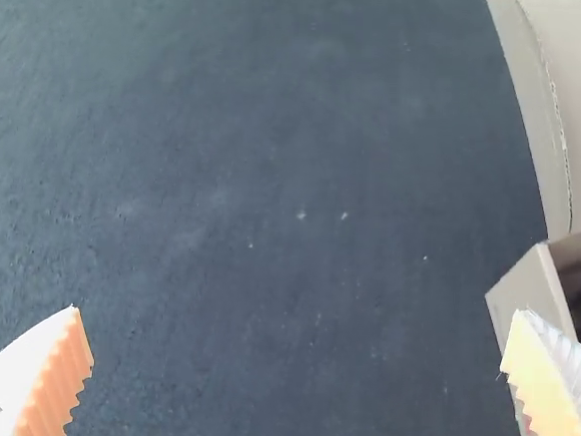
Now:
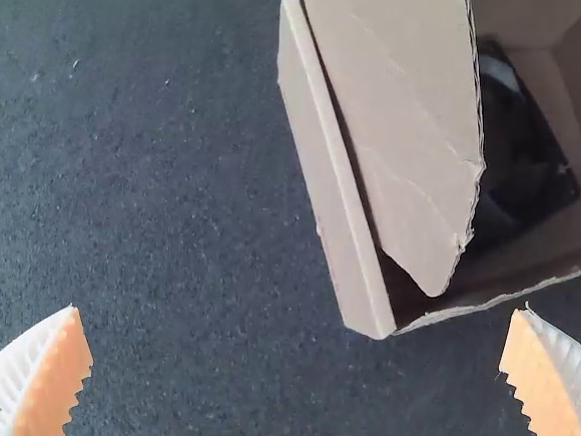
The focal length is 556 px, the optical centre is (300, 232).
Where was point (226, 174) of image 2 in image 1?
[462, 345]
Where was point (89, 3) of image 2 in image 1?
[359, 160]
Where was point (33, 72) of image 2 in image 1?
[300, 208]
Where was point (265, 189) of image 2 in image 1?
[488, 362]
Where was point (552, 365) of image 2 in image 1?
on the gripper
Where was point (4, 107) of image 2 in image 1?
[266, 231]
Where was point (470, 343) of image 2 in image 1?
out of view
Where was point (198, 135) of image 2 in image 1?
[445, 308]
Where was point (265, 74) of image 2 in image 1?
[501, 269]
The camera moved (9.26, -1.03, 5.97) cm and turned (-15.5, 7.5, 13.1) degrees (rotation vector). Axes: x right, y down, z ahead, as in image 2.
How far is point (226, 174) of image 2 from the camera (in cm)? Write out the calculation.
Same point in image 1: (462, 345)
Lens distortion: too large to triangulate
Depth by eye ≈ 26.4 cm
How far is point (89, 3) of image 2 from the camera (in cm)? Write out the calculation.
Same point in image 1: (359, 160)
Lens distortion: too large to triangulate
Depth by eye ≈ 27.2 cm
